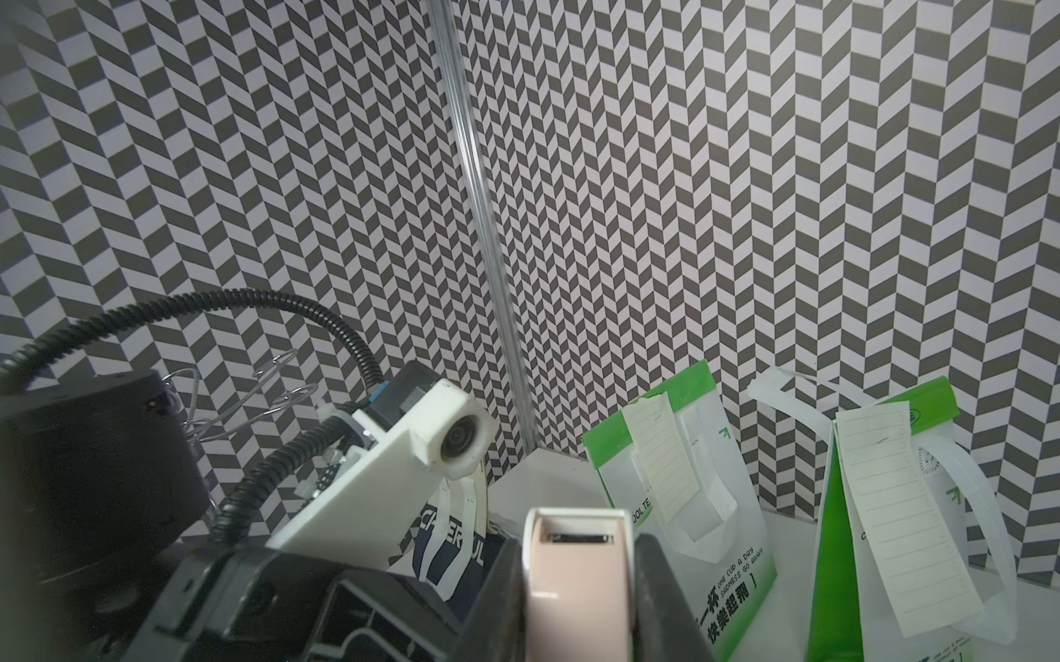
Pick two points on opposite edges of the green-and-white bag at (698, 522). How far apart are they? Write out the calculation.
Actual size ≈ 28.0 cm
Edges: (642, 397), (747, 629)
Size in the image = √((747 - 642)² + (629 - 397)²) = 255 px
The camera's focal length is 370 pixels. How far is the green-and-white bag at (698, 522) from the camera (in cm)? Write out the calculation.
Depth = focal length · actual size / size in the image = 370 · 28.0 / 255 = 40.6 cm
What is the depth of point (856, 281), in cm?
41.9
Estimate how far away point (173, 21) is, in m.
0.431
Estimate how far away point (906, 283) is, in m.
0.393
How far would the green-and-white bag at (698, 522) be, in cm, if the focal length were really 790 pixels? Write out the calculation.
Depth = focal length · actual size / size in the image = 790 · 28.0 / 255 = 86.7 cm
